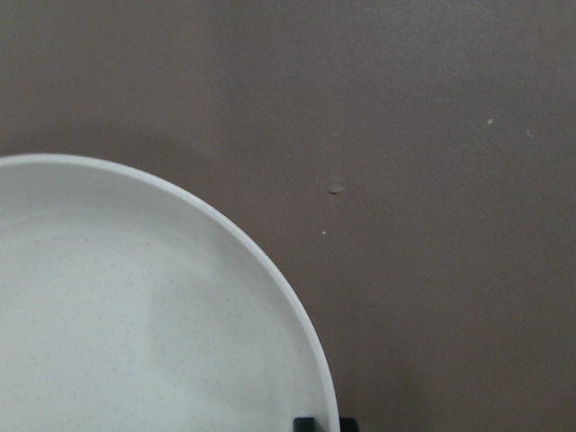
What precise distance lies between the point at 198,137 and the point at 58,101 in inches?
2.48

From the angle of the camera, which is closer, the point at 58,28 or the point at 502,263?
the point at 502,263

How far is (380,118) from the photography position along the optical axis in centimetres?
15.5

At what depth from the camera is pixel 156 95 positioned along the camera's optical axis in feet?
0.549

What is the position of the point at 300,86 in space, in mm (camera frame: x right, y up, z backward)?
(5, 49, -160)

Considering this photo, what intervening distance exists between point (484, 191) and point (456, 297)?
0.130 ft

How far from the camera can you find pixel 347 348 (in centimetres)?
15.8

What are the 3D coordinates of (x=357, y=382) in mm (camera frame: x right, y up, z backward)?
(26, -64, -157)

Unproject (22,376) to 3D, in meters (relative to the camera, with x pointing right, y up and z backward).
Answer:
(-0.101, -0.061, -0.156)

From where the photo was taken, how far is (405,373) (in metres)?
0.154

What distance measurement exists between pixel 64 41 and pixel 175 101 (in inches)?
2.17

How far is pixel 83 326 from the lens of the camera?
15.8 cm

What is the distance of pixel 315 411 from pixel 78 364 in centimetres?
9.1

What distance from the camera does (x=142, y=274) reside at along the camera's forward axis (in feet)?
0.519

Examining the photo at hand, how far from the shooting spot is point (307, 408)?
0.152 meters

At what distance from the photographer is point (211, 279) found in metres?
0.158

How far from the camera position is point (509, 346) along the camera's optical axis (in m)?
0.148

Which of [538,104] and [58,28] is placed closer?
[538,104]

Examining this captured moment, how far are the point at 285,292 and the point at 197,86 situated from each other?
0.089 m
